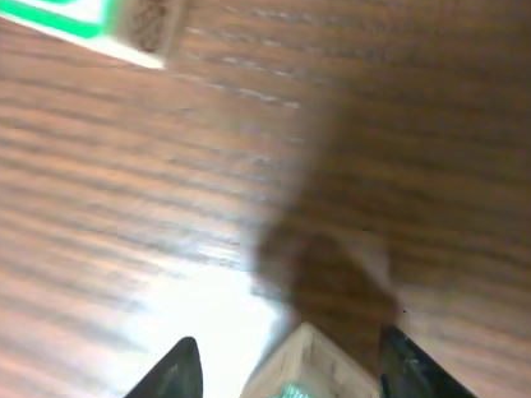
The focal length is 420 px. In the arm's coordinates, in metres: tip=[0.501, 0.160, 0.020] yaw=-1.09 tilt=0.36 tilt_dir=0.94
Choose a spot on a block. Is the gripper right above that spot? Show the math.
Block: pixel (304, 393)
Going straight down, the gripper lands at: (279, 358)
Gap right in the image ≈ 0.006 m
Gap up in the image ≈ -0.003 m
Image right, in the arm's axes = (cos(yaw), sin(yaw)) = (cos(-1.09), sin(-1.09)) = (0.462, -0.887)
Image up, in the arm's axes = (-sin(yaw), cos(yaw)) = (0.887, 0.462)
Move = gap right × image right + gap up × image up = 0.006 × (0.462, -0.887) + (-0.003) × (0.887, 0.462) = (0.000, -0.007) m
Goal = tip + move = (0.501, 0.160) + (0.000, -0.007) = (0.501, 0.153) m
Length of the move = √(0.000² + (-0.007)²) = 0.007 m
Lined up (within 0.02 m)? 0.007 < 0.02, so yes
